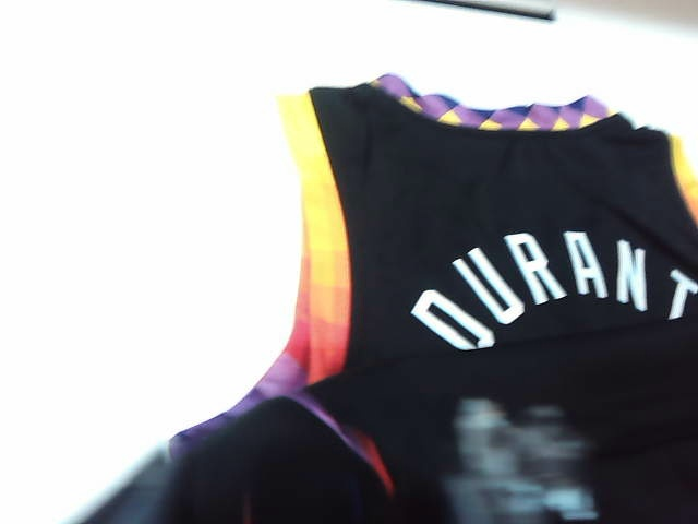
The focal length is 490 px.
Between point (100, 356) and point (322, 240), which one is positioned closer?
point (100, 356)

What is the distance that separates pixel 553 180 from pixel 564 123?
6.1cm

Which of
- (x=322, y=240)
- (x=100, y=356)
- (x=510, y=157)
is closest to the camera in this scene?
(x=100, y=356)

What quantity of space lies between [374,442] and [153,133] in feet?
0.616

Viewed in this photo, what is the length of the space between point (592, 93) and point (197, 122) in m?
0.300

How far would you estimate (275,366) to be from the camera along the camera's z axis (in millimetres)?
218

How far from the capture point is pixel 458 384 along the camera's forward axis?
232 millimetres

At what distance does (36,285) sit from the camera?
0.679 feet

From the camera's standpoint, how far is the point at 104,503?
0.588 feet

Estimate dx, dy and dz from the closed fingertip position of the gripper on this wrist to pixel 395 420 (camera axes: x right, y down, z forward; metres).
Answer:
(0.025, 0.030, 0.118)

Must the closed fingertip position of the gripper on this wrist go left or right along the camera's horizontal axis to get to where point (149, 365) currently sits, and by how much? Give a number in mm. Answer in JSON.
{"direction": "left", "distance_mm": 77}

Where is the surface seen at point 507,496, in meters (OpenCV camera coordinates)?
(0.065, 0.102, 0.218)

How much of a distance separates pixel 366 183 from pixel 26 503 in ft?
0.681

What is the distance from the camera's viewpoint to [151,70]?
0.902 feet

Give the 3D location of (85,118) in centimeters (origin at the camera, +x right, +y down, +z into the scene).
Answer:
(-13.7, -7.3, 25.0)

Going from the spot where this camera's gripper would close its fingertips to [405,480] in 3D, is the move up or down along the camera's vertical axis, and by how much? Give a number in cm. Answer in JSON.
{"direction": "down", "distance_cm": 5.1}

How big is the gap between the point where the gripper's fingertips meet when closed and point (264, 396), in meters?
0.120

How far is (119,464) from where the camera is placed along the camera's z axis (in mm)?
186

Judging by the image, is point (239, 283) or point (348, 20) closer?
point (239, 283)

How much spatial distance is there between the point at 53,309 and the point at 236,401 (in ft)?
0.274

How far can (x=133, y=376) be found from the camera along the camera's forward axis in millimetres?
201

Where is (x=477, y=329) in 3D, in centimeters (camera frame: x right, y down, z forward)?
(6.1, 3.4, 25.5)

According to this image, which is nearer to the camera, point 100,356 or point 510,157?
point 100,356

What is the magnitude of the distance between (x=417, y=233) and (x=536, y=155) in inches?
4.75

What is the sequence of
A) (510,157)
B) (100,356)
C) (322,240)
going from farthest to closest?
1. (510,157)
2. (322,240)
3. (100,356)

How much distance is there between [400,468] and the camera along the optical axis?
0.674ft

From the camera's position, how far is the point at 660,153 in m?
0.373
